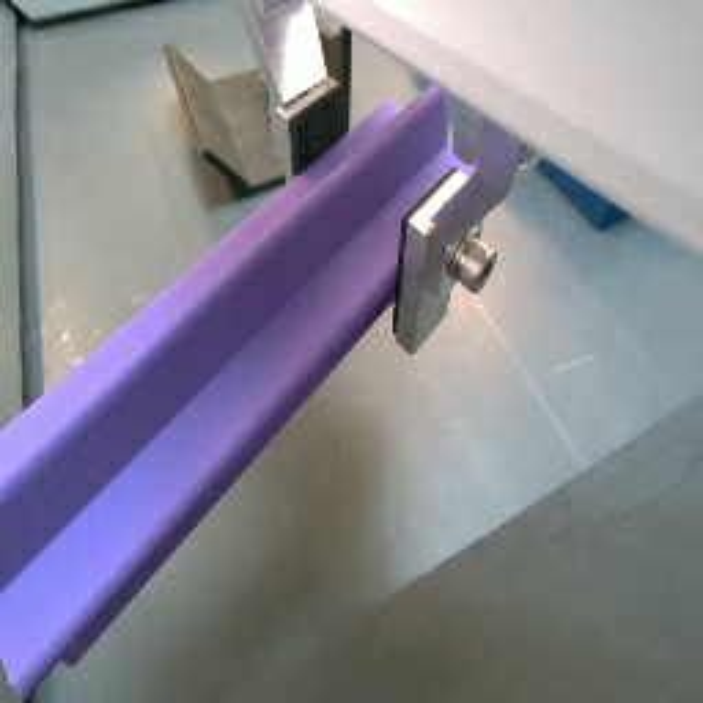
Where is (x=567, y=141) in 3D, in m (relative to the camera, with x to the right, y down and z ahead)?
(0.034, -0.024, 0.065)

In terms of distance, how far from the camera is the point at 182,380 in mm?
110

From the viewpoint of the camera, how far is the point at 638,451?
7.94 inches

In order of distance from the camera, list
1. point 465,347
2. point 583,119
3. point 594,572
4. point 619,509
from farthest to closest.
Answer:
1. point 465,347
2. point 619,509
3. point 594,572
4. point 583,119

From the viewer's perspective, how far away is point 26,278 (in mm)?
267

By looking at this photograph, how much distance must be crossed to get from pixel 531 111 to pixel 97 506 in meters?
0.110

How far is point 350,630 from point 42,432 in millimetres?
122

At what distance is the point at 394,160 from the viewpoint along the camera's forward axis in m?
0.145

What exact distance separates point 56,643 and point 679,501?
0.658 ft

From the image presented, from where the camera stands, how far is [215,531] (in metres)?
0.195

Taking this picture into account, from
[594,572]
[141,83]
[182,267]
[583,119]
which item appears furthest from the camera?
[141,83]

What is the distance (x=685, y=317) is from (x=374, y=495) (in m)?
0.211

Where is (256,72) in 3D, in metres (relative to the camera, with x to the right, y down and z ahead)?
(-0.076, -0.182, 0.371)

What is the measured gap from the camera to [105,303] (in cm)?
25.8

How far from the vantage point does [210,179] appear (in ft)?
1.030

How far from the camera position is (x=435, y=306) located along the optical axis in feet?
0.434

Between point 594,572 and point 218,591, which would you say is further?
point 218,591

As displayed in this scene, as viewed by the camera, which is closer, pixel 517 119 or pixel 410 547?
pixel 517 119

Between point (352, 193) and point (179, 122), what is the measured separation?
0.274 metres

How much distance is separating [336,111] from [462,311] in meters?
0.144

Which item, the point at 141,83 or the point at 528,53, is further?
the point at 141,83

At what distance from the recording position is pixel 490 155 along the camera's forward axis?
11.0 cm

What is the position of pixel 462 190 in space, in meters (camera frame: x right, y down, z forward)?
(0.032, -0.032, 0.114)
